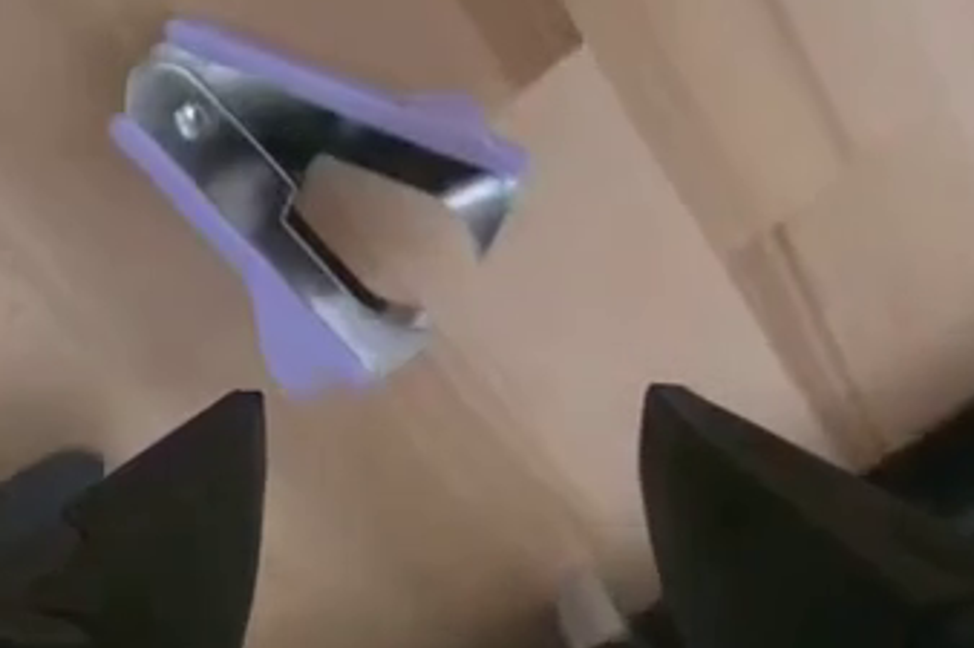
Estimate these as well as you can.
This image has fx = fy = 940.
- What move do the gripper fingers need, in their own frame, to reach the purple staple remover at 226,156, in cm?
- left by 3.2 cm; up by 2.3 cm; forward by 3.8 cm
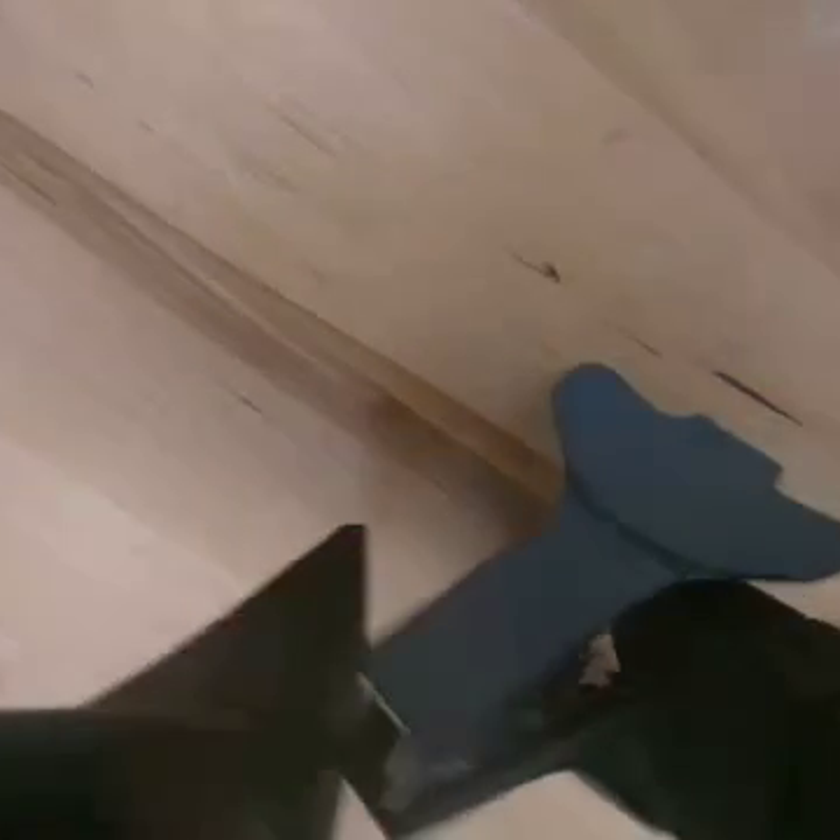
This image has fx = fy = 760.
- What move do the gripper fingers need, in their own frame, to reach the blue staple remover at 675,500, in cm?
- right by 1.9 cm; up by 1.6 cm; back by 1.6 cm
